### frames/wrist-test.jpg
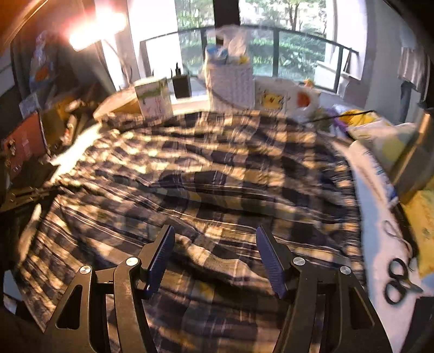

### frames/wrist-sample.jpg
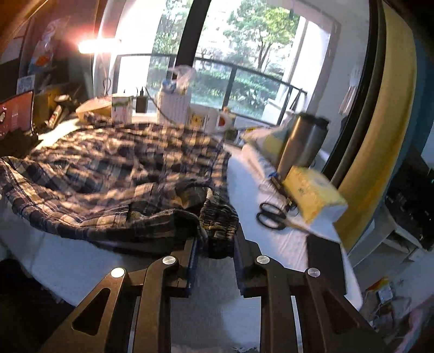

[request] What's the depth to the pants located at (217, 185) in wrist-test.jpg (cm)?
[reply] 17.8
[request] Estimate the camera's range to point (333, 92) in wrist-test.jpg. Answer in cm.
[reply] 137.2
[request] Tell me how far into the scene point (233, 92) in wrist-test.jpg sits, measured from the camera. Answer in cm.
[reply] 29.1
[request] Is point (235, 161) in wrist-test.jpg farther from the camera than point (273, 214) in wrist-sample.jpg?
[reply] No
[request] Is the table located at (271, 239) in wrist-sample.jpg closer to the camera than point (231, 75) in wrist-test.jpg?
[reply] Yes
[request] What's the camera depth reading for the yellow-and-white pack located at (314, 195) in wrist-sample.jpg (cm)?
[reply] 25.4
